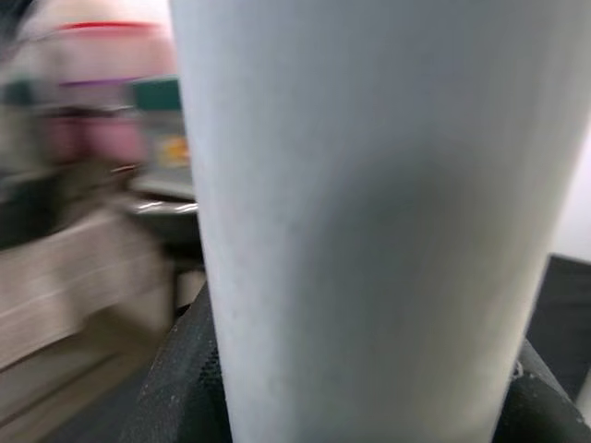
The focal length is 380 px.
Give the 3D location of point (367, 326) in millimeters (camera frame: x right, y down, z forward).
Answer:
(10, 15, 51)

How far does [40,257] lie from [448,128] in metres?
0.78

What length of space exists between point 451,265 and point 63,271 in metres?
0.79

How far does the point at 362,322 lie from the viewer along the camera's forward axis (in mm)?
50

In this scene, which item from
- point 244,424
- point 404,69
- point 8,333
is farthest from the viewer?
point 8,333

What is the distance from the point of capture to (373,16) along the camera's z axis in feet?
0.12

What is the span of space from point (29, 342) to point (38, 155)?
0.35m

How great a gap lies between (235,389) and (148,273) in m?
0.84

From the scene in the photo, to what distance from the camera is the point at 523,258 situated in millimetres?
50

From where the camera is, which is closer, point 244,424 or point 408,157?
point 408,157

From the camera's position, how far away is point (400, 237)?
0.150ft

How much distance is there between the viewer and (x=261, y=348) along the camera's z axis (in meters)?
0.06

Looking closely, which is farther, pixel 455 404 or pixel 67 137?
pixel 67 137

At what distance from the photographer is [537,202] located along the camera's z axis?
0.155 feet

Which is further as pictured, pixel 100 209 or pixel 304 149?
pixel 100 209

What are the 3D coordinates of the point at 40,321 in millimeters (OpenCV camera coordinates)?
(-457, 186, 663)

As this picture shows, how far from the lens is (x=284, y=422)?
6.1 cm

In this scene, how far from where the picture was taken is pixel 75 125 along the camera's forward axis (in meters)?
0.80

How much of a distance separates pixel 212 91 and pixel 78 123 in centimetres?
89.4

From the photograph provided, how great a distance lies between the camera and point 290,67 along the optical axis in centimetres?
4.1

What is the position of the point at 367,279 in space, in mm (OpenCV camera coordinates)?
(9, 8, 48)

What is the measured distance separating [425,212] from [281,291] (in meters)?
0.02

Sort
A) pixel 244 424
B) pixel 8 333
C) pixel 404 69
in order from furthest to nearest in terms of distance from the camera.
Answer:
pixel 8 333 → pixel 244 424 → pixel 404 69
